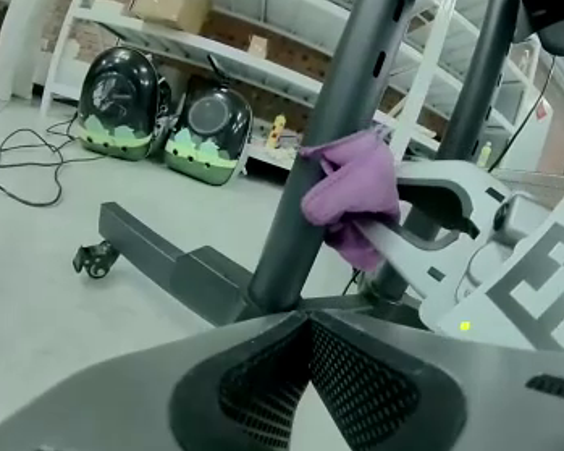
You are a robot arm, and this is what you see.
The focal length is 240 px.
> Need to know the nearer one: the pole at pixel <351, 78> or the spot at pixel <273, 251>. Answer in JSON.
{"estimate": "pole at pixel <351, 78>"}
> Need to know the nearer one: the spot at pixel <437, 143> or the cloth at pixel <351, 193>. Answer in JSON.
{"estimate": "cloth at pixel <351, 193>"}
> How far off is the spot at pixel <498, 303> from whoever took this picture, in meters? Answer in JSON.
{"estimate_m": 0.08}
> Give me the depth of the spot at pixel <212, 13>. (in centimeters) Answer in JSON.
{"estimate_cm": 134}
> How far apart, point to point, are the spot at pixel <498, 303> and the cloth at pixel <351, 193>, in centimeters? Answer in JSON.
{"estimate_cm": 11}
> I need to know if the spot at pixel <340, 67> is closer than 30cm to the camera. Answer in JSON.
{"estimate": true}
